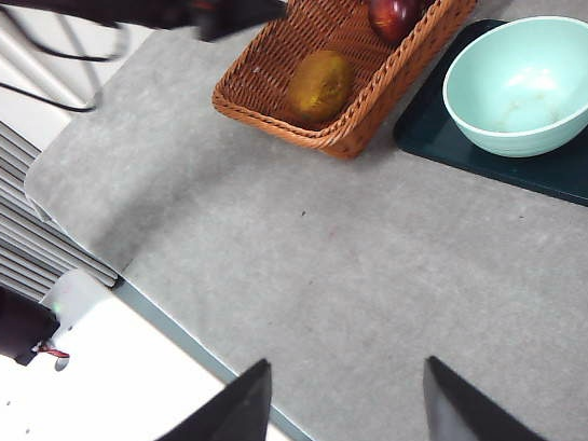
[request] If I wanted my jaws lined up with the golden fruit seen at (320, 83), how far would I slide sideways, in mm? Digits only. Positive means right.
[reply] -23
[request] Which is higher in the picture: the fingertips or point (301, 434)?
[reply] the fingertips
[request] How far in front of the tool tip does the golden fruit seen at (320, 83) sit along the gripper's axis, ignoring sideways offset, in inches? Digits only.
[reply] 15.2
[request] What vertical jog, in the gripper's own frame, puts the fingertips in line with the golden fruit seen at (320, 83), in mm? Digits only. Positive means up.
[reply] 59
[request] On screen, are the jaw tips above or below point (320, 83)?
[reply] below
